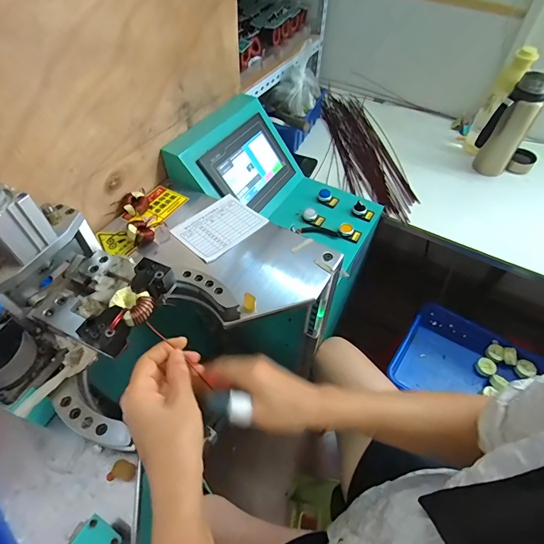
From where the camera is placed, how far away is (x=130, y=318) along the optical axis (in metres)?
0.32

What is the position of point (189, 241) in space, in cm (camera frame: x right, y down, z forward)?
(-13.1, -4.8, 53.9)

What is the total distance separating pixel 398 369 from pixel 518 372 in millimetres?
259

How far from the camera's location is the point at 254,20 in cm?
88.7

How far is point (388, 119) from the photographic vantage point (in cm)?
102.7

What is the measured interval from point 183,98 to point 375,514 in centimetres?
67.3

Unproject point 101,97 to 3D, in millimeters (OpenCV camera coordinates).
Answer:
(-234, -240, 468)

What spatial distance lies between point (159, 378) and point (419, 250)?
1248mm

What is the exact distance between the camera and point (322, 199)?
2.433ft

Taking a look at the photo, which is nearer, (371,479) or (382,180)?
(371,479)

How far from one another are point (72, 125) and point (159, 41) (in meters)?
0.17

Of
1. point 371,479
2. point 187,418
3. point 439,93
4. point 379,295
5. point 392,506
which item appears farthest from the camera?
point 379,295

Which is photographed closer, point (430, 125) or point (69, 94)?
point (69, 94)

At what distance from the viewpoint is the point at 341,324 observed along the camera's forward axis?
122.0 centimetres

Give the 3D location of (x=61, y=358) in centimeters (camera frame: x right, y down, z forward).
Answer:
(-21.8, 9.0, 35.2)

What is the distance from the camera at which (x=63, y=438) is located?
36.8 cm

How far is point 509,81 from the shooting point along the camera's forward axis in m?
0.80

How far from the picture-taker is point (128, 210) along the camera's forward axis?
56.7 cm

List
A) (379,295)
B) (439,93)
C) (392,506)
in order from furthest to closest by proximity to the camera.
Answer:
(379,295), (439,93), (392,506)

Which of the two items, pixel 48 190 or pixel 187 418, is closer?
pixel 187 418

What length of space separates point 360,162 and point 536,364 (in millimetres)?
616

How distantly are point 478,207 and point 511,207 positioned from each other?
0.08m

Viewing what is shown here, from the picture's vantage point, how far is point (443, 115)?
3.508ft
